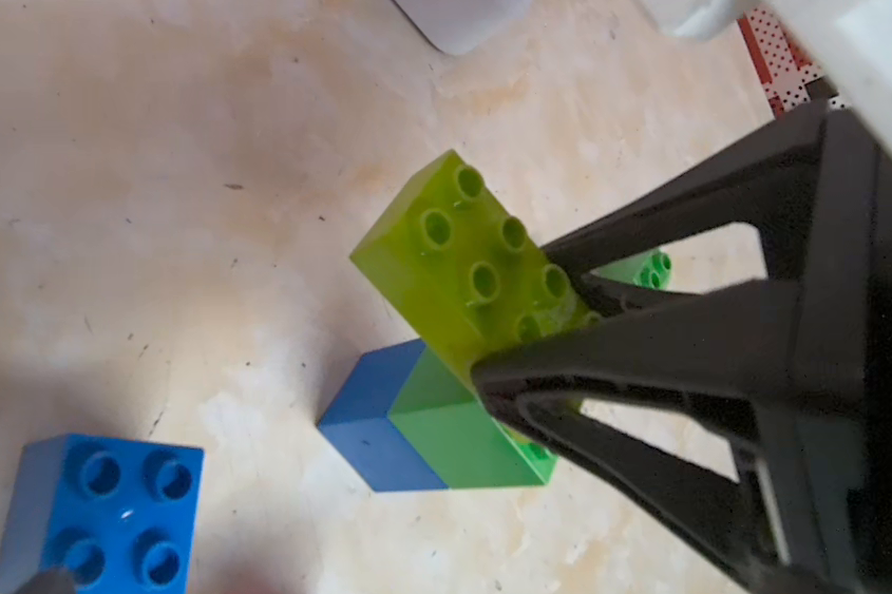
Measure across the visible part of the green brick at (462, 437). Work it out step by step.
True size ≈ 4.0 cm
Endpoints: (403, 385), (519, 486)
Size in pixels = √((519 − 403)² + (486 − 385)²) = 154 px
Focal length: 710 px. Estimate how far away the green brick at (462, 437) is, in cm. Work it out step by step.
Depth = focal length × true size ÷ size in pixels = 710 × 4.0 ÷ 154 = 18.4 cm
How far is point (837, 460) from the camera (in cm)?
9.9
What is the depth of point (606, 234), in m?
0.171
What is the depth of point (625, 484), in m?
0.152
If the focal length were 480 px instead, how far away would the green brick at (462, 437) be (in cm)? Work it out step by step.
Depth = focal length × true size ÷ size in pixels = 480 × 4.0 ÷ 154 = 12.5 cm
